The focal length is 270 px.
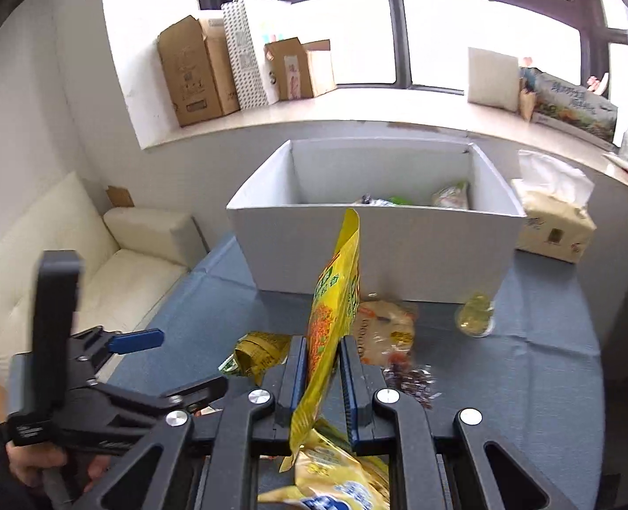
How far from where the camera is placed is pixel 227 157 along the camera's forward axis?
609 millimetres

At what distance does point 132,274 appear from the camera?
0.847 m

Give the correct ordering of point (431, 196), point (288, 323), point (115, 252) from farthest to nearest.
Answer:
1. point (115, 252)
2. point (431, 196)
3. point (288, 323)

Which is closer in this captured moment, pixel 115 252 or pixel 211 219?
pixel 211 219

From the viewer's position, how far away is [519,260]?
0.980 ft

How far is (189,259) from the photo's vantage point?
0.847 m

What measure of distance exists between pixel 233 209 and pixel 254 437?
22.6cm

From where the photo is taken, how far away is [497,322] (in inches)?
9.40

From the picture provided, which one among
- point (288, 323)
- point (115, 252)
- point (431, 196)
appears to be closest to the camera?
point (288, 323)

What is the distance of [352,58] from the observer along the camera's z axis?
80.8cm

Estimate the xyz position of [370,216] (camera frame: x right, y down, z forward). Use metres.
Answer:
(0.047, -0.033, 0.225)

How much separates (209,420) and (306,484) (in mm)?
123

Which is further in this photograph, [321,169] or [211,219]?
[211,219]

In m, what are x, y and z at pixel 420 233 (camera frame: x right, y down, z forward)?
(0.092, -0.020, 0.223)

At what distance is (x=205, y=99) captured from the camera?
71.6 cm

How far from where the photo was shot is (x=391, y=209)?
0.215 meters

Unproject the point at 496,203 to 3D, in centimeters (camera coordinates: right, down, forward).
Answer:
(20.2, -6.2, 24.9)

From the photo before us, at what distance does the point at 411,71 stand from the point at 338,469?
3.445 feet

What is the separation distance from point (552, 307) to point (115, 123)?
1213mm

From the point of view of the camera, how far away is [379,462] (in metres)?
0.144

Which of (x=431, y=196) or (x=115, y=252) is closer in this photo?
(x=431, y=196)

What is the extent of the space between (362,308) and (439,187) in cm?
24.6

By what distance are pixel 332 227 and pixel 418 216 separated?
7.7cm
